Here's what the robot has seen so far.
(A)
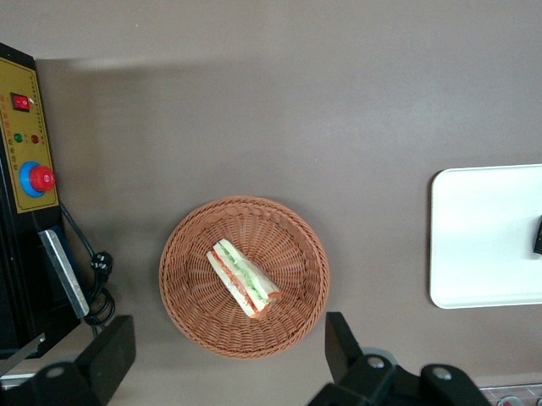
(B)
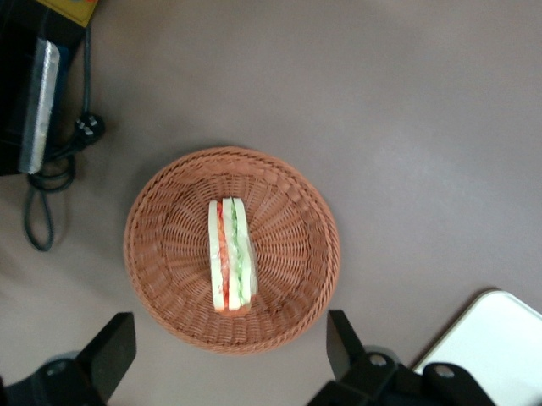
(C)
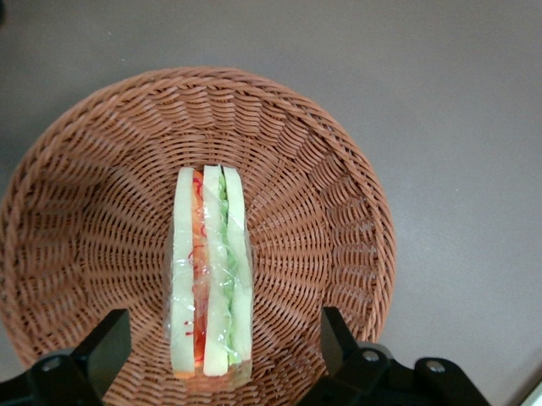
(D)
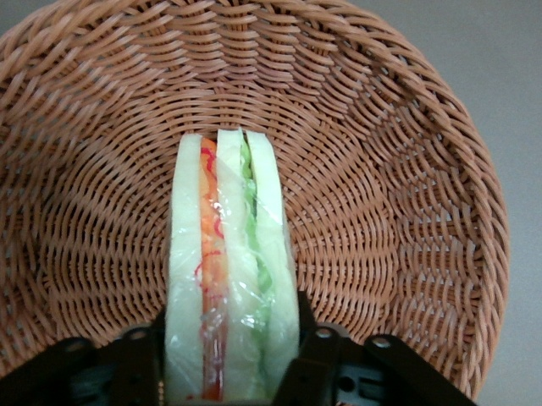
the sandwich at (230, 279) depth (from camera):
12.4 cm
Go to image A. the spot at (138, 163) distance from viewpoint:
59.1 cm
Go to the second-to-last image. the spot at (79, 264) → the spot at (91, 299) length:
3.2 cm
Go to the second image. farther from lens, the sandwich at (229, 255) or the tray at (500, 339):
the tray
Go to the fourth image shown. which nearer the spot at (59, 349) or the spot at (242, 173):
the spot at (59, 349)
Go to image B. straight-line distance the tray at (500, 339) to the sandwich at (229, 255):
44.0 cm
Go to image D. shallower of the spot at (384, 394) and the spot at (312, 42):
the spot at (384, 394)
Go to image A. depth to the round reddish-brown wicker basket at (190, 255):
59.8 cm
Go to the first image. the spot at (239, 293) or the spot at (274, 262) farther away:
the spot at (274, 262)
